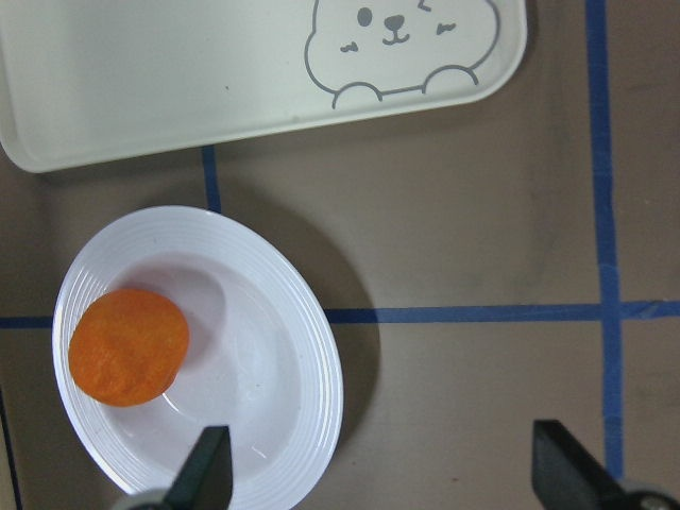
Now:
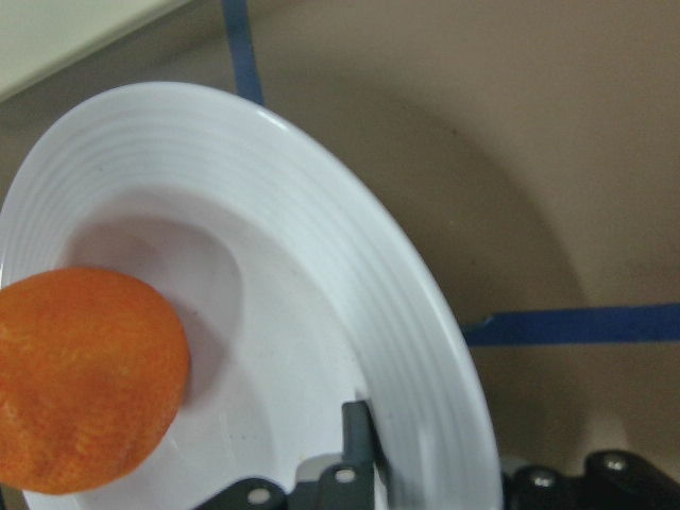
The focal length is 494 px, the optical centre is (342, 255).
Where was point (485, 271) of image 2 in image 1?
[331, 290]
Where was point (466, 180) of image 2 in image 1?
[324, 249]
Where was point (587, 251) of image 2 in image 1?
[372, 283]
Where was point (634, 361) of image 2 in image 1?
[390, 330]
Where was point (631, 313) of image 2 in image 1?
[388, 310]
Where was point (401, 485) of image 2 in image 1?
on the gripper
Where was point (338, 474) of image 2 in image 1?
on the gripper
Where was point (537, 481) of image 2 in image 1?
on the gripper
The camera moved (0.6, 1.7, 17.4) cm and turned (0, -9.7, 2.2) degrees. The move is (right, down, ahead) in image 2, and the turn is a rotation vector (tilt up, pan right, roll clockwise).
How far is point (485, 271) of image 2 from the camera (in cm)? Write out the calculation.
Match in image 1: (331, 290)
Lens distortion: small
With the camera's turn undone = (331, 290) rotated by (0, 9.7, -2.2) degrees = (417, 289)
Disparity in x = 417 - 485 = -68 px
Pixels from centre = 417 - 342 = 75 px
Depth = (focal length · move right - pixels from centre · move ahead) / disparity = (494 · 0.6 - 75 · 17.4) / (-68) = (296.4 - 1305) / (-68) = -1008.6 / (-68) = 14.8 cm
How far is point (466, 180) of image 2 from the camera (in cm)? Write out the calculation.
Match in image 1: (324, 249)
Lens distortion: small
With the camera's turn undone = (324, 249) rotated by (0, 9.7, -2.2) degrees = (408, 248)
Disparity in y = 248 - 180 = 68 px
Pixels from centre = 248 - 255 = -7 px
Depth = (focal length · move down - pixels from centre · move ahead) / disparity = (494 · 1.7 - (-7) · 17.4) / 68 = (839.8 - (-121.8)) / 68 = 961.6 / 68 = 14.1 cm
